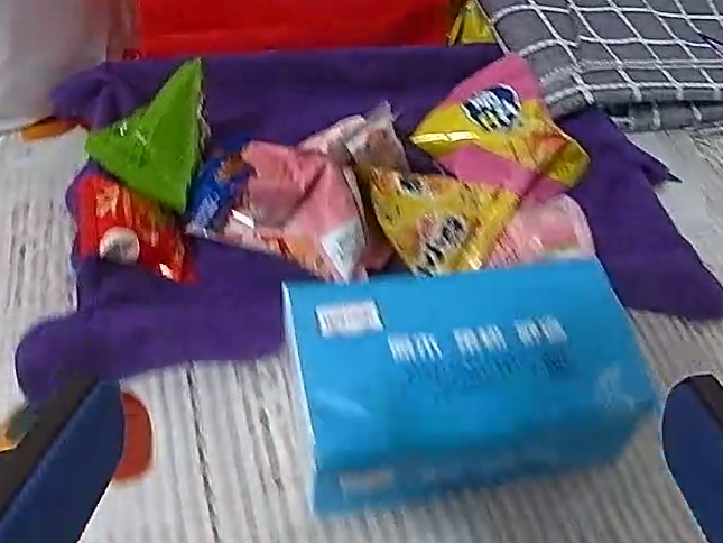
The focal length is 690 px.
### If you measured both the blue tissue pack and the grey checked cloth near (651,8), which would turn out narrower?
blue tissue pack

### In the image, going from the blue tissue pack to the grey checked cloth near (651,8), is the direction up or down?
up

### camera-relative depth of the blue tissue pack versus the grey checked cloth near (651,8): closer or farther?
closer

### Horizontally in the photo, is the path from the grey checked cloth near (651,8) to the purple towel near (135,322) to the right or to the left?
left

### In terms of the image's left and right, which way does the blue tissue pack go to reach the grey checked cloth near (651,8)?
right

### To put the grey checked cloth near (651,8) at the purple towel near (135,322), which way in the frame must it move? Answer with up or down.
down

